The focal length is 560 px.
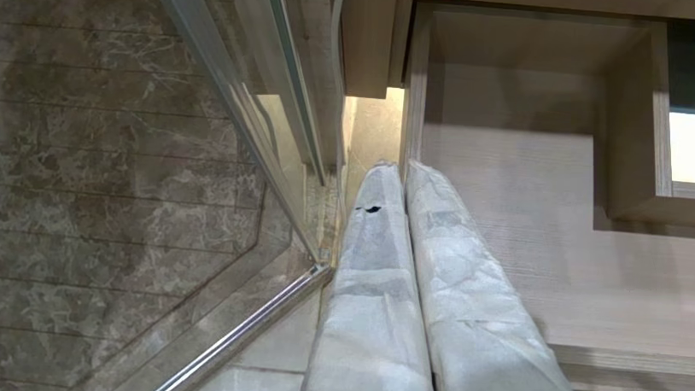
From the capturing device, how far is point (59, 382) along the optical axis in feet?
2.75

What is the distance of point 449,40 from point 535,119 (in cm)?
15.2

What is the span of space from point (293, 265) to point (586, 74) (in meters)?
0.50

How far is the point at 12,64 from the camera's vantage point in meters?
0.98

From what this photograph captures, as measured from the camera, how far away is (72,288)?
87.6cm

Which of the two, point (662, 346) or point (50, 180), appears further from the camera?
point (50, 180)

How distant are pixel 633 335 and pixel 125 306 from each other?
2.364ft

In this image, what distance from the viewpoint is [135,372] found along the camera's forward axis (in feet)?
2.76

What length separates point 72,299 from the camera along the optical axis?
0.87 metres

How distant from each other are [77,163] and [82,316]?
255 millimetres

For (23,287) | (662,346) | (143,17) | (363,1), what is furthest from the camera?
(143,17)

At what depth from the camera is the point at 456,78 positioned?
0.72 m

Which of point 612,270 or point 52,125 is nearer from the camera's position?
point 612,270

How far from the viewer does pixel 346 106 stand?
0.75m

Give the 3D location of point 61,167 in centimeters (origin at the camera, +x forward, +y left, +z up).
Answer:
(93.1, 47.9, 4.6)

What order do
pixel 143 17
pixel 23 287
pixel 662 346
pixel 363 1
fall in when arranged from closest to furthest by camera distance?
pixel 363 1
pixel 662 346
pixel 23 287
pixel 143 17

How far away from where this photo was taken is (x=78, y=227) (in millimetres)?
902

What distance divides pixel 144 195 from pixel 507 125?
0.58 m

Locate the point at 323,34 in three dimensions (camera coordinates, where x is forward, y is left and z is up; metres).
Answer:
(0.540, 0.024, 0.155)

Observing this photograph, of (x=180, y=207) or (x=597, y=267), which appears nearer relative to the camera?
(x=597, y=267)

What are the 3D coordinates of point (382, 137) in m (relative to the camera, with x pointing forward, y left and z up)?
(0.962, -0.059, 0.099)

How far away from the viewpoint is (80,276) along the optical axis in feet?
2.89

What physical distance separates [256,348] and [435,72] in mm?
497
